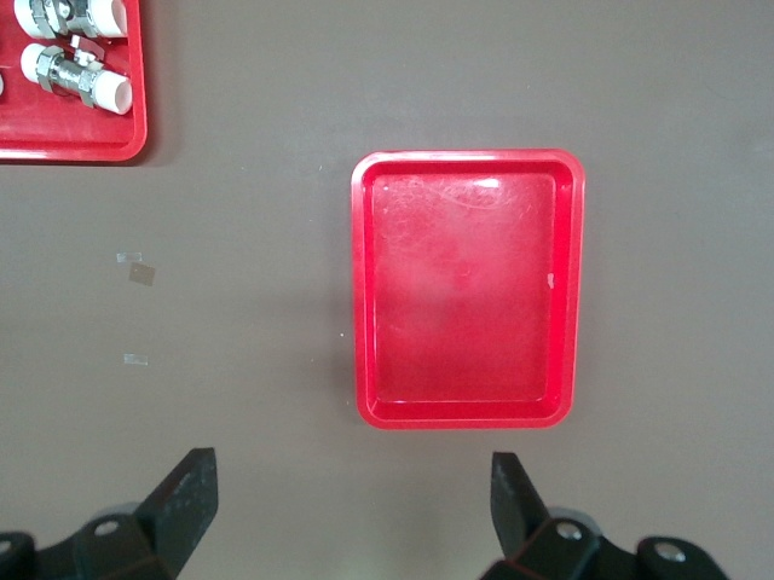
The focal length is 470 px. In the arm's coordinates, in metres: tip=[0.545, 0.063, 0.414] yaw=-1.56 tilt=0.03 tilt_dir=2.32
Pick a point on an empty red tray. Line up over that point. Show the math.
Empty red tray: at (466, 411)
Going straight down, the gripper lands at: (385, 294)
Offset right in the image ≈ 0.099 m
Offset up in the image ≈ -0.148 m
Image right, in the arm's axes = (cos(yaw), sin(yaw)) = (cos(-1.56), sin(-1.56)) = (0.011, -1.000)
Image up, in the arm's axes = (-sin(yaw), cos(yaw)) = (1.000, 0.011)
Move = offset right × image right + offset up × image up = 0.099 × (0.011, -1.000) + (-0.148) × (1.000, 0.011) = (-0.147, -0.101) m
Target = tip + move = (0.545, 0.063) + (-0.147, -0.101) = (0.398, -0.038) m
Distance to move = √((-0.147)² + (-0.101)²) = 0.178 m
Already lined up (within 0.02 m)? 0.178 ≥ 0.02, so no
